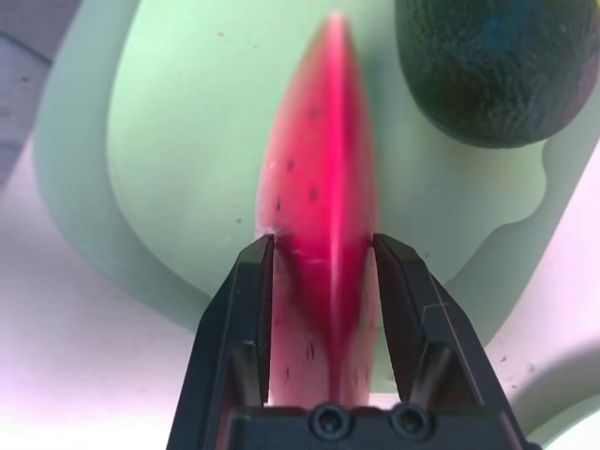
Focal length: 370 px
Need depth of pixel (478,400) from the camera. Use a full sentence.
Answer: The camera is separated from pixel (478,400) by 7 cm.
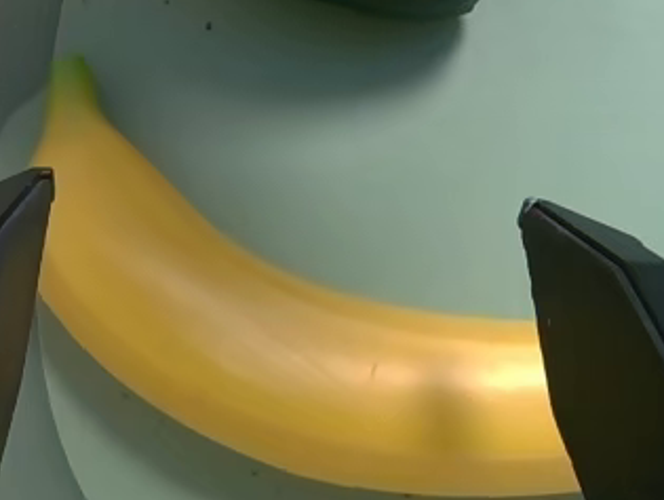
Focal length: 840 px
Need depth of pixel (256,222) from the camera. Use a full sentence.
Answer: The camera is separated from pixel (256,222) by 20 cm.
